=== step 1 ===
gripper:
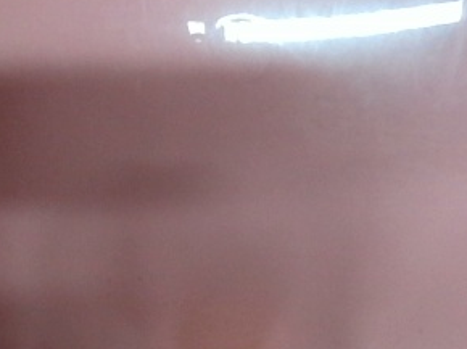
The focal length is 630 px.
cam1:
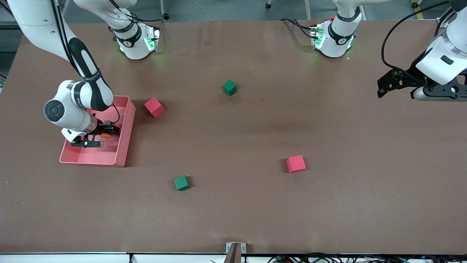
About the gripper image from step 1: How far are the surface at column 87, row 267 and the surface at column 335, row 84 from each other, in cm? around 6.8 cm
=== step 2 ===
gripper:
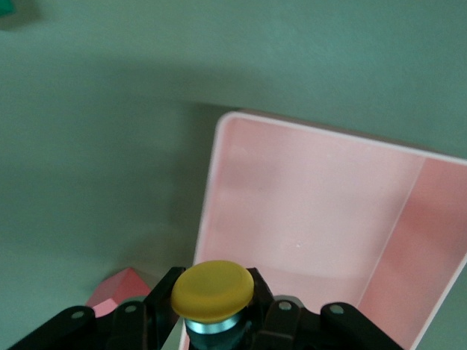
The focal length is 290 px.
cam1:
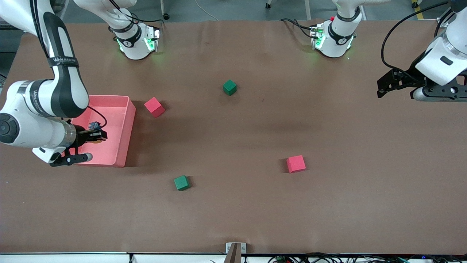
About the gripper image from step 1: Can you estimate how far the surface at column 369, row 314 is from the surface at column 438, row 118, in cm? around 4.7 cm
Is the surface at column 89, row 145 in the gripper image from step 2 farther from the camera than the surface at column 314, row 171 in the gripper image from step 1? yes
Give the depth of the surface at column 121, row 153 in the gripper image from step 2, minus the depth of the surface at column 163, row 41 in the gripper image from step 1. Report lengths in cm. 21.6 cm
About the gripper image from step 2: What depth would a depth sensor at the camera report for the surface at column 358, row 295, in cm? around 39.4 cm
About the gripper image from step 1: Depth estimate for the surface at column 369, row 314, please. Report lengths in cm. around 14.4 cm
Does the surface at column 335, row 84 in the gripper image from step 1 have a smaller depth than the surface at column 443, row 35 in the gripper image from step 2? yes
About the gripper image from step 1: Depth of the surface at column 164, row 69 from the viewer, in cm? around 13.2 cm
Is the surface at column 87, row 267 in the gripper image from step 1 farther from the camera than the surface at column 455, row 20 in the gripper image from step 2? no
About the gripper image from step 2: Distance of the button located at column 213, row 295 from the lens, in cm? around 12.3 cm
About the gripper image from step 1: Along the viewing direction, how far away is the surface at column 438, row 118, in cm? around 13.5 cm
